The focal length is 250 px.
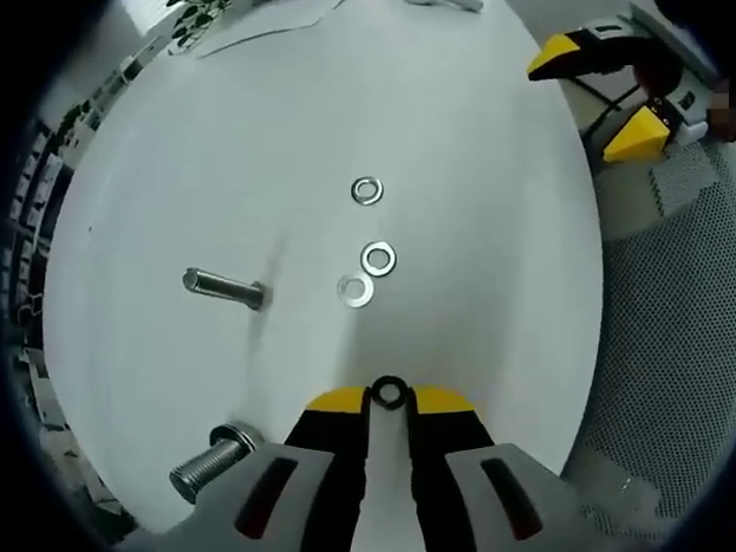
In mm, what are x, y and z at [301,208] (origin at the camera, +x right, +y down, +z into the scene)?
(-41, -42, 148)

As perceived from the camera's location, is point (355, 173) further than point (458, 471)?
Yes

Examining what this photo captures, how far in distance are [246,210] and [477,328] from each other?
0.533ft

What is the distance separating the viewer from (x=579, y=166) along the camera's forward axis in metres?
0.14

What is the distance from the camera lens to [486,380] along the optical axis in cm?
12.0

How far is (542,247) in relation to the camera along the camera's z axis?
0.426 feet

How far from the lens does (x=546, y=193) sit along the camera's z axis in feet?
0.45

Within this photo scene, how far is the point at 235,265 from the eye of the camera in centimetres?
14.5

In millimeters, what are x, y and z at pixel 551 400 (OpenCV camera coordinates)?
(114, 79, 112)

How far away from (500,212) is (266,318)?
0.16 m

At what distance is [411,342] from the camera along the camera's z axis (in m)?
0.13

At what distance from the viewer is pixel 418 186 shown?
0.472 ft

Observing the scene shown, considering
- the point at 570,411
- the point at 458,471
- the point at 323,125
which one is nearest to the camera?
the point at 458,471

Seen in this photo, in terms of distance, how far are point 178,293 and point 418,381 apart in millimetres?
175

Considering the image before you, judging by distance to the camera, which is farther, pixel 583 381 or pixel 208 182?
pixel 208 182

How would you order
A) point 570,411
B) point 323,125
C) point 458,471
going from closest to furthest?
point 458,471, point 570,411, point 323,125

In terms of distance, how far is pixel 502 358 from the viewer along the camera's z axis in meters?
0.12

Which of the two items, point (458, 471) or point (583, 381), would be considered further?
point (583, 381)

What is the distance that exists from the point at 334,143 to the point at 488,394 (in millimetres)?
187

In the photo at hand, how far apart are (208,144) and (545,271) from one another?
287mm

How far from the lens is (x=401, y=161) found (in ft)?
0.49

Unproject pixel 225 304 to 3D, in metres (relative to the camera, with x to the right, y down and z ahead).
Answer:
(-0.092, 0.018, 0.141)

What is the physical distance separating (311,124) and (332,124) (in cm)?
1.7
